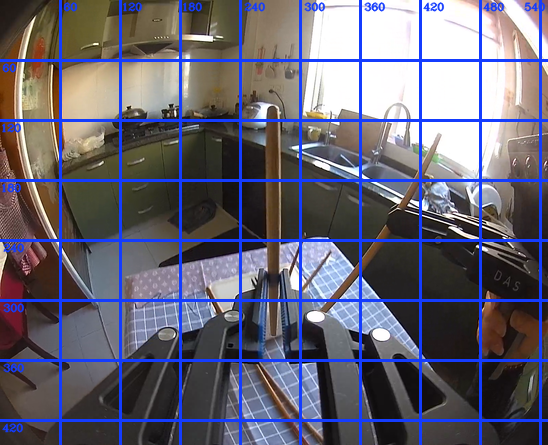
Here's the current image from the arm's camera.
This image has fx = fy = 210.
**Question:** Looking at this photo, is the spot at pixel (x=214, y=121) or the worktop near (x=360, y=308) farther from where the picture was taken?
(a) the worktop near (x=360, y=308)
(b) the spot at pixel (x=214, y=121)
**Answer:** (b)

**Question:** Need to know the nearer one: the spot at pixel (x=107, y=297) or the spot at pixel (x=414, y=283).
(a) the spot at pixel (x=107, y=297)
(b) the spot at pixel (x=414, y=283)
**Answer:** (b)

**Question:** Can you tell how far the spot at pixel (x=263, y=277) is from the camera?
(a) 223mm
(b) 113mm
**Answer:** (b)

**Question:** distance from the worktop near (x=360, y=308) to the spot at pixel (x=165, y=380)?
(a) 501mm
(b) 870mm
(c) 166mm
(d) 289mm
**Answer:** (a)

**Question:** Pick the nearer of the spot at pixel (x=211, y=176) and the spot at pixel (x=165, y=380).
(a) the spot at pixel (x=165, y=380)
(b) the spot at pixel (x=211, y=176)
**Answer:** (a)

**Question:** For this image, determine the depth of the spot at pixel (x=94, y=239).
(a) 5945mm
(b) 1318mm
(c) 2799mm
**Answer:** (b)

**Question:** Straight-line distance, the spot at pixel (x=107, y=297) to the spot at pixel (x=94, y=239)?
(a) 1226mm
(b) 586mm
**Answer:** (b)

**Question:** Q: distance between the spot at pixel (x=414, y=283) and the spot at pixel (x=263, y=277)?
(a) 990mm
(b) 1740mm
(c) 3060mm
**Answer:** (a)

